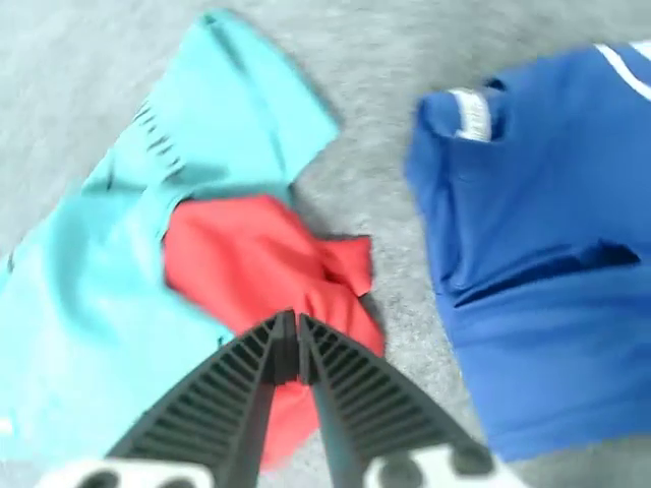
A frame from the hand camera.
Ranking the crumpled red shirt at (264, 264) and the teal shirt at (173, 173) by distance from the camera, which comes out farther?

the teal shirt

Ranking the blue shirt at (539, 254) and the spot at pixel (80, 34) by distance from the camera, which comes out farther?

the spot at pixel (80, 34)

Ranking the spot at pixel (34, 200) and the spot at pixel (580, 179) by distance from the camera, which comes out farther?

the spot at pixel (34, 200)

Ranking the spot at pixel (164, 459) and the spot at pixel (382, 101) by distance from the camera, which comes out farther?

the spot at pixel (382, 101)

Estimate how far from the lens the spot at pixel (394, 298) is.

about 0.279 m

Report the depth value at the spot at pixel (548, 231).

about 0.245 m

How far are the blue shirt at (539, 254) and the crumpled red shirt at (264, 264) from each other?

about 0.147 m

